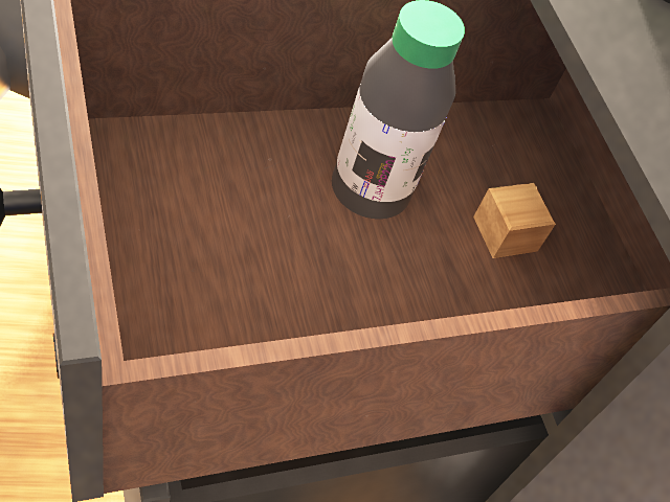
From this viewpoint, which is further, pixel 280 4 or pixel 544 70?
pixel 544 70

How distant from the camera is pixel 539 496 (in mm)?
490

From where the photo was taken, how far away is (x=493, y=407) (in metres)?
0.41

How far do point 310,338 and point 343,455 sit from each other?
24.1 cm

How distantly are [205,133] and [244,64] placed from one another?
4.4cm

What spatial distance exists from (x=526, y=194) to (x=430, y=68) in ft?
0.35

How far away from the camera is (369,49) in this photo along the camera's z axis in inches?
19.10

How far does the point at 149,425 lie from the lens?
0.33m

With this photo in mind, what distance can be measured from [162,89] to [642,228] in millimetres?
267

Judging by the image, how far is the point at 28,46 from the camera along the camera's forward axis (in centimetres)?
33.9

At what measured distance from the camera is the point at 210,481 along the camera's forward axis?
0.51 metres

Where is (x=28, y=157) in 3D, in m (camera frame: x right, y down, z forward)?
(-0.323, -0.099, 0.964)

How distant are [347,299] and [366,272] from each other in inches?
0.80

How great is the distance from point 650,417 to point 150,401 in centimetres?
24.1

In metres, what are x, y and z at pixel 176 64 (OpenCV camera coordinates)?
(-0.080, -0.095, 0.460)

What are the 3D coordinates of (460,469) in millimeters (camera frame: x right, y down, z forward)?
(66, 115, 471)

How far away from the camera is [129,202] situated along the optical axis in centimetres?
45.1

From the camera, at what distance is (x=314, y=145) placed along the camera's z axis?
49.8cm

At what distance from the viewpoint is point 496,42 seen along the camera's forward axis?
505mm
